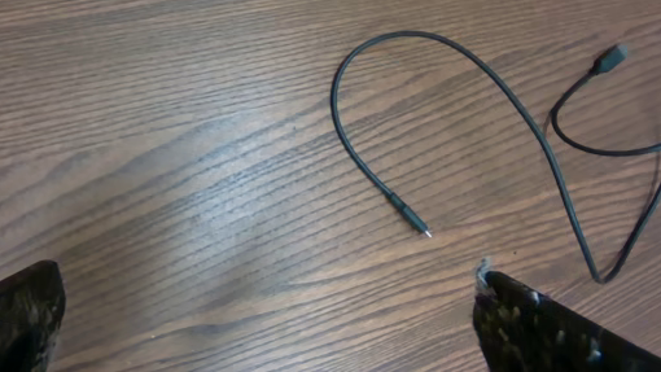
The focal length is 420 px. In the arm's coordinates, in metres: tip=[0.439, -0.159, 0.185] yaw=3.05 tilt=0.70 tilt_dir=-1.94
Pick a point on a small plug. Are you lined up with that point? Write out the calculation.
Small plug: pixel (613, 56)
Going straight down, the gripper lands at: (209, 250)
Error right in the image ~ 0.357 m
Error up in the image ~ 0.169 m
Image right, in the arm's axes = (cos(yaw), sin(yaw)) = (cos(3.05), sin(3.05)) = (-0.996, 0.091)
Image up, in the arm's axes = (-sin(yaw), cos(yaw)) = (-0.091, -0.996)
Move = error right * image right + error up * image up = 0.357 * (-0.996, 0.091) + 0.169 * (-0.091, -0.996) = (-0.371, -0.136) m
Goal = tip + move = (0.439, -0.159) + (-0.371, -0.136) = (0.068, -0.295) m
Length of the move = sqrt((-0.371)**2 + (-0.136)**2) = 0.395 m
Lined up (within 0.02 m)? 0.395 >= 0.02, so no
